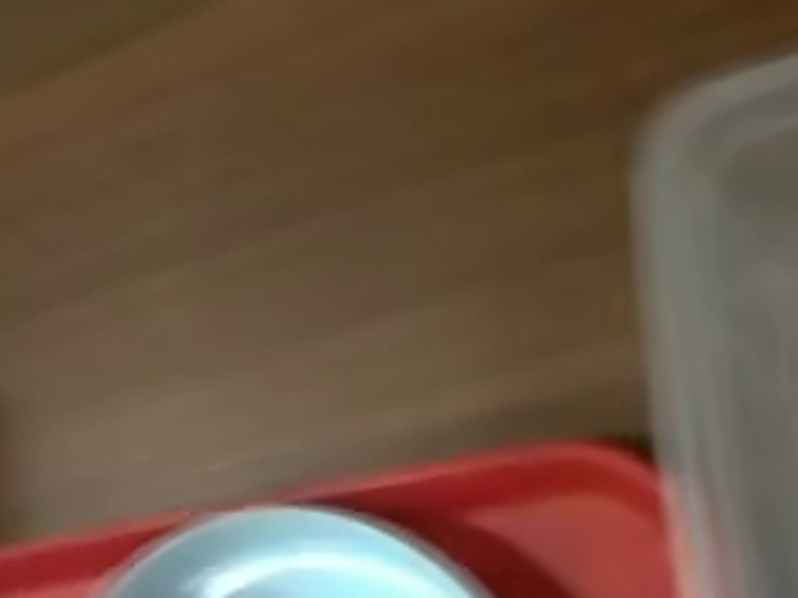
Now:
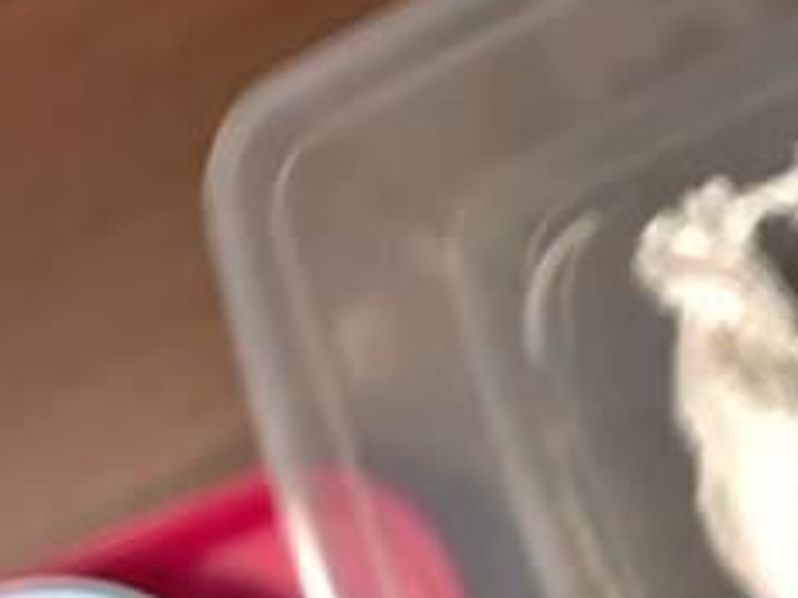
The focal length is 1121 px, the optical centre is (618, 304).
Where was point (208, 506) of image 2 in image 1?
[490, 467]
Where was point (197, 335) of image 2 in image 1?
[499, 299]
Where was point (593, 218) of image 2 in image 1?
out of view
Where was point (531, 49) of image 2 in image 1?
out of view
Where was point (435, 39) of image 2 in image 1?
out of view
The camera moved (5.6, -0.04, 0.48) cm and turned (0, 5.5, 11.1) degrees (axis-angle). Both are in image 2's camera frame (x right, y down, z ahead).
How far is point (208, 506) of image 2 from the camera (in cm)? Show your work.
In image 1: (490, 467)
Lens distortion: small
Without the rotation = (490, 467) rotated by (0, -5.5, -11.1) degrees = (415, 502)
Disparity in x = 415 - 208 = 207 px
Pixels from centre = 415 - 618 = -203 px
Depth = (focal length * move right - pixels from centre * move ahead) / disparity = (1121 * 5.6 - (-203) * 0.48) / 207 = (6277.6 - (-97.44)) / 207 = 6375.04 / 207 = 30.8 cm
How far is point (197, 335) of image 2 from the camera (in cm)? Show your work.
In image 1: (499, 299)
Lens distortion: small
Without the rotation = (499, 299) rotated by (0, -5.5, -11.1) degrees = (391, 333)
Disparity in x = 391 - 197 = 194 px
Pixels from centre = 391 - 618 = -227 px
Depth = (focal length * move right - pixels from centre * move ahead) / disparity = (1121 * 5.6 - (-227) * 0.48) / 194 = (6277.6 - (-108.96)) / 194 = 6386.56 / 194 = 32.9 cm
